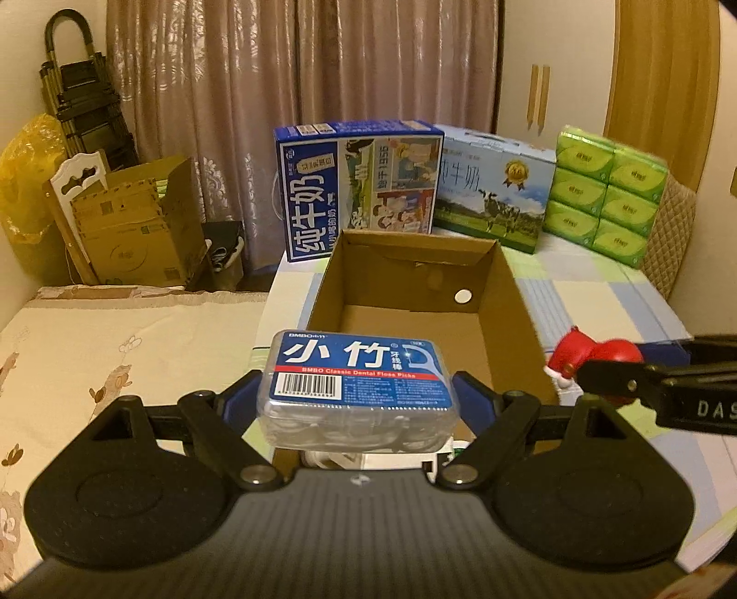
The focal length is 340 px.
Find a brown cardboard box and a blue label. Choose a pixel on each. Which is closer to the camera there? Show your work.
Brown cardboard box: pixel (139, 237), depth ≈ 94.1 cm
Blue label: pixel (331, 369), depth ≈ 13.5 cm
Compare the depths: 13.5 < 94.1
Answer: blue label
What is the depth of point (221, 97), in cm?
131.2
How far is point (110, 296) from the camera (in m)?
0.95
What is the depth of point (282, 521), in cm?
4.7
